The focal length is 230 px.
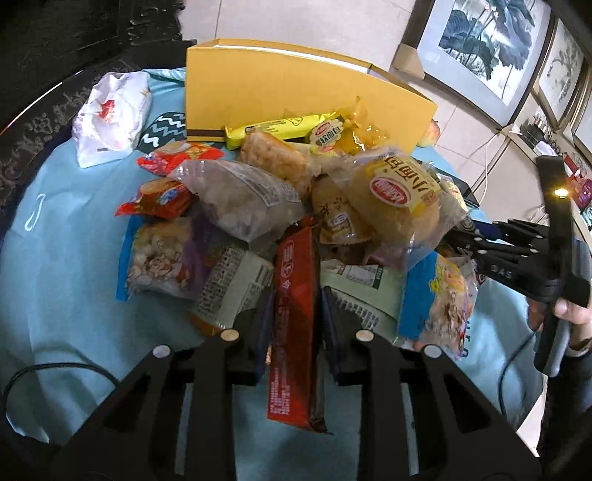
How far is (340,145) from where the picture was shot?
0.698 ft

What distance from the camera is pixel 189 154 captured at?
0.186 meters

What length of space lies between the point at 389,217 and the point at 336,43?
549 millimetres

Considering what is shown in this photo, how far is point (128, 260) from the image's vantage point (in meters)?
0.130

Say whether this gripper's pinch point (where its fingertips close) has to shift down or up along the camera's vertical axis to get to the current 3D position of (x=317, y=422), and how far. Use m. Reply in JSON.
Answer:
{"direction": "down", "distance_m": 0.042}

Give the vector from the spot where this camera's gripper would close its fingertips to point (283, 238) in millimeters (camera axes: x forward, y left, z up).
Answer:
(11, 7, 33)

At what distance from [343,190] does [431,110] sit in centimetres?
21.4

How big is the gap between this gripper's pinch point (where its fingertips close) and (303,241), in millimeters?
33

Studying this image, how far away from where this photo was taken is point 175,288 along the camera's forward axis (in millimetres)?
131

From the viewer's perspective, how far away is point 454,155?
75.4 centimetres

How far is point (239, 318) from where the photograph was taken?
90 millimetres

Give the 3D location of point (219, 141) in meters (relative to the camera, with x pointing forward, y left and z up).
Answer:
(0.249, 0.092, 0.115)

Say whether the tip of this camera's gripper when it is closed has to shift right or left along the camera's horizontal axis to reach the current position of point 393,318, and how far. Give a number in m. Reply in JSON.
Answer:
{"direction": "right", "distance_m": 0.057}

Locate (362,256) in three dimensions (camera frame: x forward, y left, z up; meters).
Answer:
(0.161, -0.049, -0.014)

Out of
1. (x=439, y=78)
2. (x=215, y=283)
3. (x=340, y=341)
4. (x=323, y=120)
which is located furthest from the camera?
(x=439, y=78)

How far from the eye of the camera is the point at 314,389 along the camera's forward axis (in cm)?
7.8

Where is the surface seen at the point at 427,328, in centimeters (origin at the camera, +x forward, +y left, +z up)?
(11.1, -7.9, -5.5)

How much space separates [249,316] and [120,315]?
4.24 inches

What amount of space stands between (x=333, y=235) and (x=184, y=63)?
18.77 inches

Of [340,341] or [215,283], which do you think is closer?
[340,341]

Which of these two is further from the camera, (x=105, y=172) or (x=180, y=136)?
(x=180, y=136)

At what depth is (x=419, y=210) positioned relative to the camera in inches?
4.87

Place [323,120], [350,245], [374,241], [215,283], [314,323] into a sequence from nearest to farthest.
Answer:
[314,323] < [215,283] < [374,241] < [350,245] < [323,120]

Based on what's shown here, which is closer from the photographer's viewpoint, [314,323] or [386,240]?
[314,323]

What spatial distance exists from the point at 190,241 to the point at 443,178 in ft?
1.145

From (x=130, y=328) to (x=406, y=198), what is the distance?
19.9 cm

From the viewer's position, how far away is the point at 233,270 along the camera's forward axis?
0.127m
